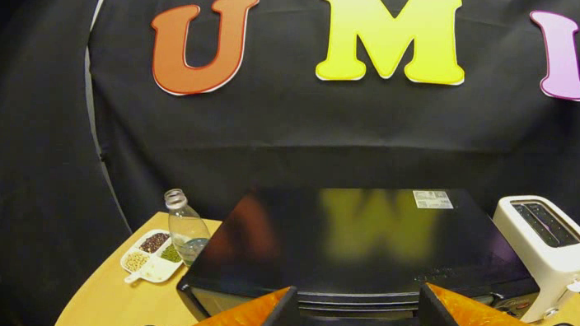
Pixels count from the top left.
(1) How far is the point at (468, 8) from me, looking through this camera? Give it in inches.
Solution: 15.8in.
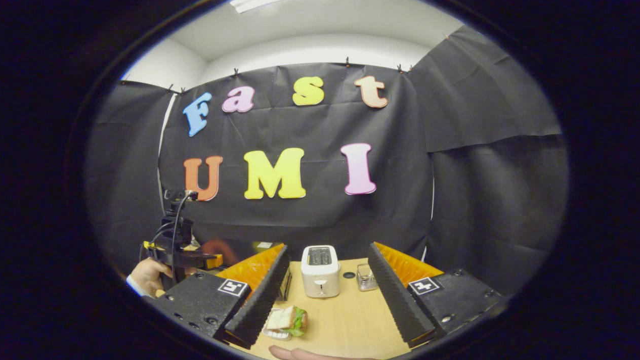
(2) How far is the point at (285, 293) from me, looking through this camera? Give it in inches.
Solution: 17.1in.
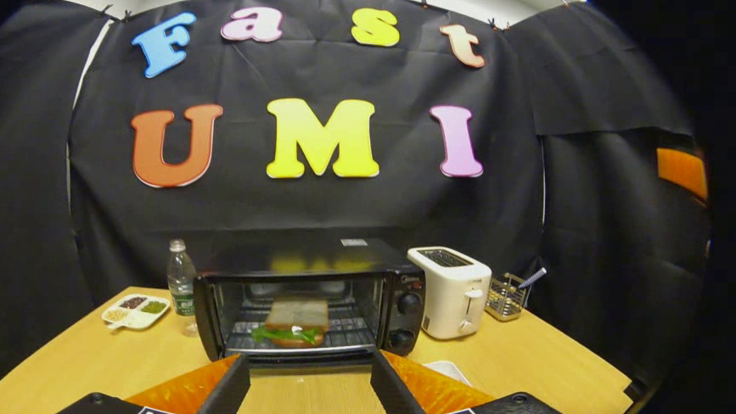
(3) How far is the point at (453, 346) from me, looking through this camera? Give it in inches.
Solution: 16.5in.
